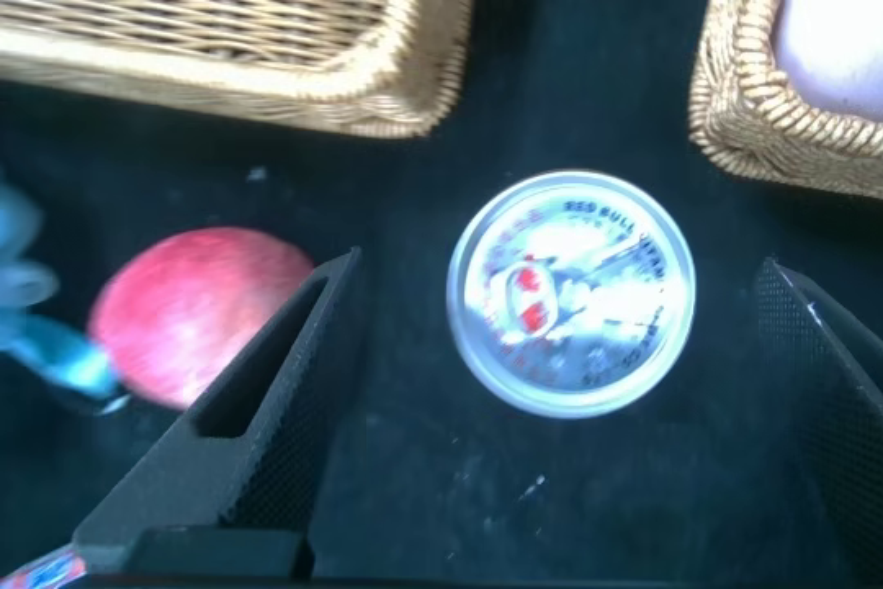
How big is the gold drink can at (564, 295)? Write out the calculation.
Physical size ≈ 6.0 cm
Opposite edges: (447, 295), (694, 295)
Size in the image = 694 − 447 = 247 px
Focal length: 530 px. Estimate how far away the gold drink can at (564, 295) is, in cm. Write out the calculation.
Depth = focal length × physical size ÷ size in the image = 530 × 6.0 ÷ 247 = 12.9 cm
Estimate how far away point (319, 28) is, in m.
0.21
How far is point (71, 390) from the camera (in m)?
0.24
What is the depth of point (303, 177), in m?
0.23
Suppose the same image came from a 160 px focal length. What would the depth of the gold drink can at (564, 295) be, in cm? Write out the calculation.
Depth = focal length × physical size ÷ size in the image = 160 × 6.0 ÷ 247 = 3.9 cm
